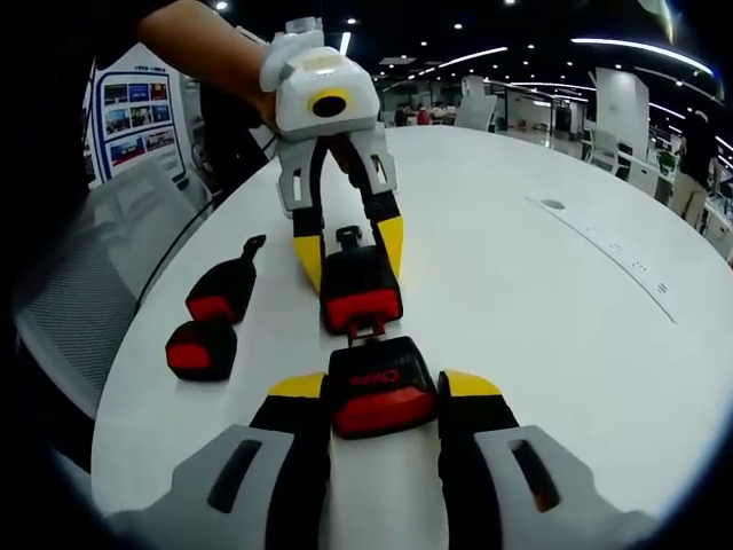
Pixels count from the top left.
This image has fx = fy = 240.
Query: What is the depth value of the surface at 235,242 in cm?
Result: approx. 30.6 cm
Query: Can you tell me which is farther away, the surface at 518,291 or the surface at 518,213?
Result: the surface at 518,213
Query: Quick one: depth of the surface at 526,399 in cm?
Result: approx. 10.1 cm
Query: The surface at 188,317 — depth in cm?
Result: approx. 18.7 cm
Query: From where this photo was taken, how far away is the surface at 187,305 in cm?
Result: approx. 15.7 cm
Query: Work out how far the surface at 520,94 is from the camera's viewpoint. (in cm)
Result: approx. 406.8 cm
Query: Give an estimate of the distance between the surface at 520,94 and the surface at 518,213. (in cm)
Result: approx. 680.5 cm
